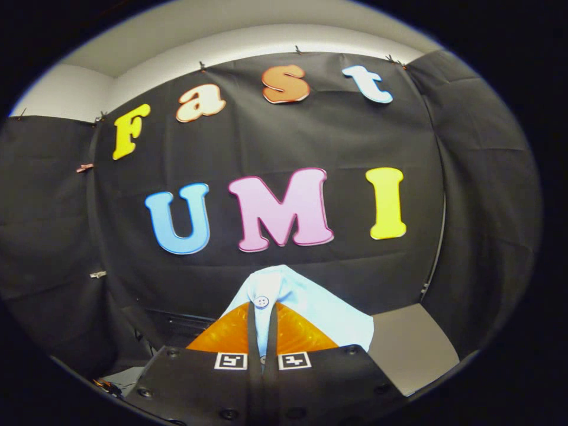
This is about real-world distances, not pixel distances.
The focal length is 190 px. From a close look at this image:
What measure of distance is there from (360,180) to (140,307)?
134.3cm

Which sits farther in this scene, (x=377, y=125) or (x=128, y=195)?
(x=128, y=195)

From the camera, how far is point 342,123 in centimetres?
65.1

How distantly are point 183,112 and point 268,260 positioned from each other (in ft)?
2.730

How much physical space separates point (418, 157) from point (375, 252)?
1.619ft

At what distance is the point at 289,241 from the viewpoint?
695 millimetres

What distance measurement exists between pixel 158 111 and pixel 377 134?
1015 millimetres

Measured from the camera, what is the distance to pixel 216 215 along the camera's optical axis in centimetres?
70.1

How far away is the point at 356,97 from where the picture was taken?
0.634 m

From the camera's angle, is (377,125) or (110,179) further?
(110,179)

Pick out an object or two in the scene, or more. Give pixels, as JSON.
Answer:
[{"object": "white button", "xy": [261, 302]}]

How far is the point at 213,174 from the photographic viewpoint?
2.272 feet

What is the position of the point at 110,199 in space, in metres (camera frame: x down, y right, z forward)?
(-0.097, -0.916, 0.728)

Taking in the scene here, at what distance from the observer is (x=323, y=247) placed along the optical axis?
690mm

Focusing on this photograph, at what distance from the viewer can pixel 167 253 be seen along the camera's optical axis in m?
0.724

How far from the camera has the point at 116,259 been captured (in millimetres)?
747

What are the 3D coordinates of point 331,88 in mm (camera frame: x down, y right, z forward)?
(-602, 216, 639)
